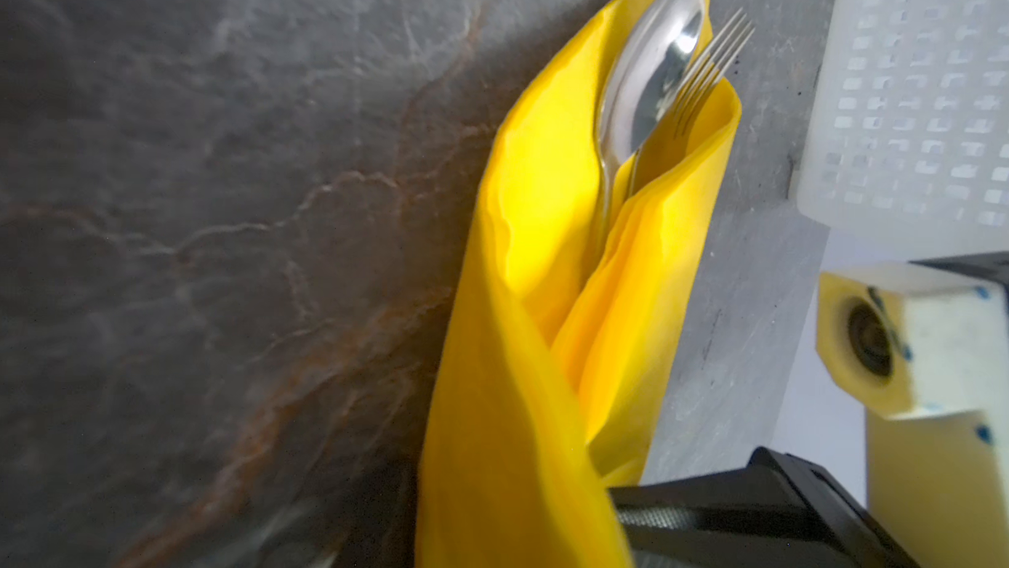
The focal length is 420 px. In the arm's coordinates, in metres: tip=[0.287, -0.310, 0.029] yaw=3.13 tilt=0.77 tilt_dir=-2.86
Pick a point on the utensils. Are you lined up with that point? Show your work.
Utensils: at (647, 74)
Going straight down, the gripper lands at: (429, 454)
Error right in the picture ≈ 0.056 m
Error up in the picture ≈ 0.085 m
Picture right, in the arm's axes = (cos(yaw), sin(yaw)) = (cos(3.13), sin(3.13)) = (-1.000, 0.012)
Picture up, in the arm's axes = (-sin(yaw), cos(yaw)) = (-0.012, -1.000)
Move = error right × picture right + error up × picture up = 0.056 × (-1.000, 0.012) + 0.085 × (-0.012, -1.000) = (-0.057, -0.084) m
Goal = tip + move = (0.287, -0.310) + (-0.057, -0.084) = (0.230, -0.394) m
Length of the move = √((-0.057)² + (-0.084)²) = 0.102 m
Lined up (within 0.02 m)? 0.102 ≥ 0.02, so no
